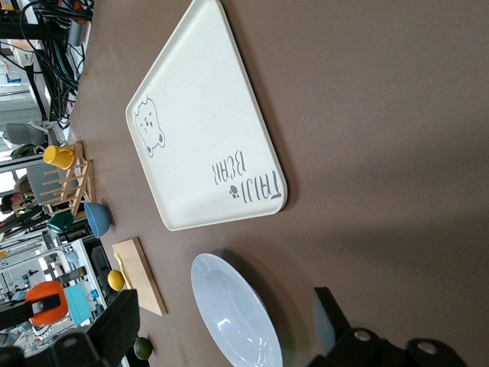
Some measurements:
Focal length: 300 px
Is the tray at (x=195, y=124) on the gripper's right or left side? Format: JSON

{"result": "left"}

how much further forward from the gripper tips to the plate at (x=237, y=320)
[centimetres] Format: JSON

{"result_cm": 31.5}

